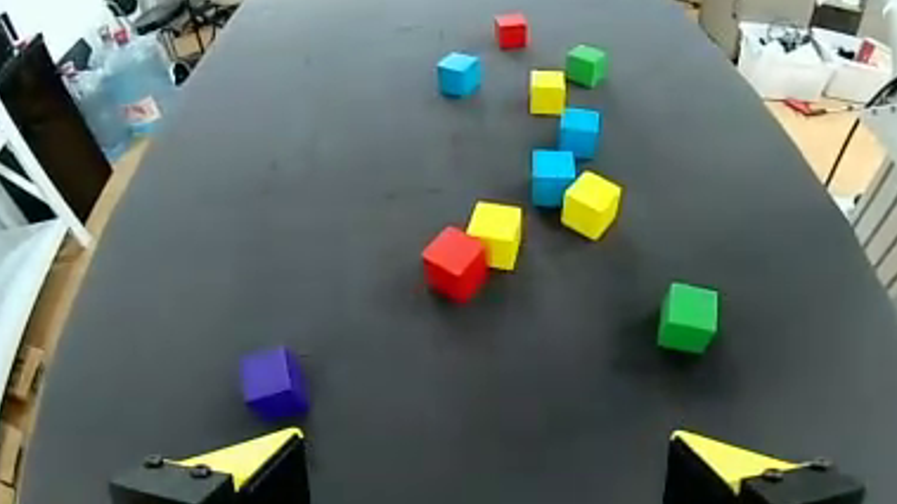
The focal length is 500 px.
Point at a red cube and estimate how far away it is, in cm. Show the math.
Position in the image: (457, 256)
Endpoints: (427, 251), (485, 279)
Span in the image = √((485 - 427)² + (279 - 251)²) = 64 px
Actual span ≈ 4.1 cm
Depth = focal length · actual span / span in the image = 500 · 4.1 / 64 = 32.0 cm
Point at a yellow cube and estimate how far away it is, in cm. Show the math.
Position in the image: (495, 223)
Endpoints: (489, 265), (498, 204)
Span in the image = √((498 - 489)² + (265 - 204)²) = 62 px
Actual span ≈ 4.0 cm
Depth = focal length · actual span / span in the image = 500 · 4.0 / 62 = 32.3 cm
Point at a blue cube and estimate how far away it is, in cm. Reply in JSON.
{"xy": [552, 169], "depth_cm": 35.4}
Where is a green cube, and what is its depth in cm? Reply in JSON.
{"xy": [689, 306], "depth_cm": 27.7}
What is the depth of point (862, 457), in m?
0.229
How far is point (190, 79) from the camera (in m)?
0.552
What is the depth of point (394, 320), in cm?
31.3
